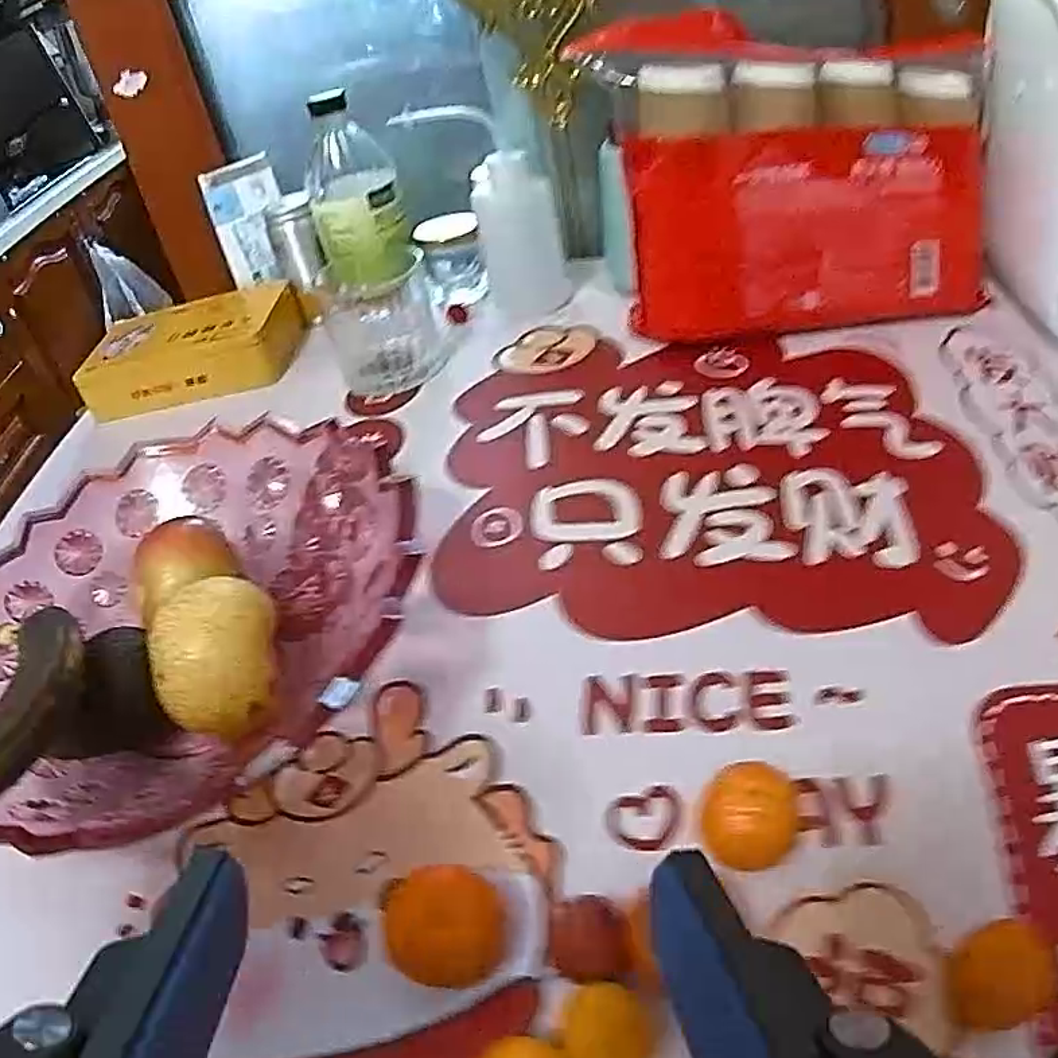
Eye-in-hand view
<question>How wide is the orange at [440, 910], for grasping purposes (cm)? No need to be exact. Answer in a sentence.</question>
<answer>The real width of the orange at [440, 910] is roughly 4 cm.</answer>
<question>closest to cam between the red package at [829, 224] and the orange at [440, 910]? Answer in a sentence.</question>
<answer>In this photo, of the red package at [829, 224] and the orange at [440, 910], the one closer to the camera is the orange.</answer>
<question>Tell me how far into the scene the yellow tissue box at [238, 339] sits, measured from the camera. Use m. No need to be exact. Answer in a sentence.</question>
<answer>Relative to the camera, the yellow tissue box at [238, 339] sits at a depth of 0.59 m.</answer>
